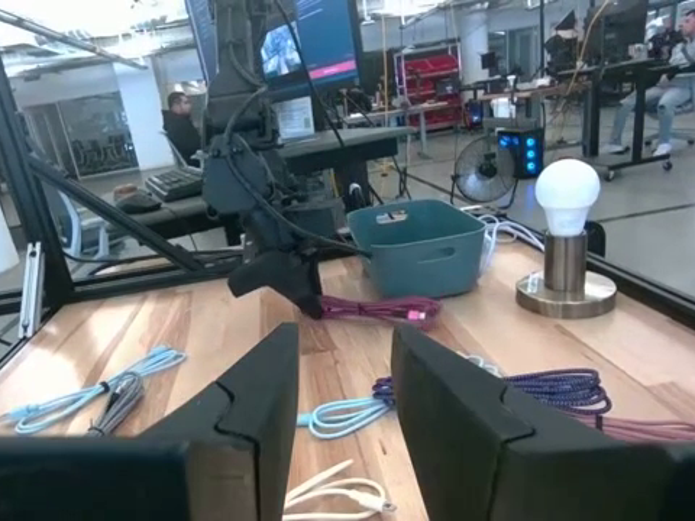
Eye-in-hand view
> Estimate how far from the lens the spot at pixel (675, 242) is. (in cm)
About 294.9 centimeters.
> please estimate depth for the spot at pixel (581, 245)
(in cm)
The spot at pixel (581, 245) sits about 51.2 centimeters away.
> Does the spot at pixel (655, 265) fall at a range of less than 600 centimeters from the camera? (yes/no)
yes
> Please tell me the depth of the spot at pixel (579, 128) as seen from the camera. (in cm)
The spot at pixel (579, 128) sits about 483.7 centimeters away.
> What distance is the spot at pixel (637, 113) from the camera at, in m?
Roughly 4.272 meters from the viewpoint.
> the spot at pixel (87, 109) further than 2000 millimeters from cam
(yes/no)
yes
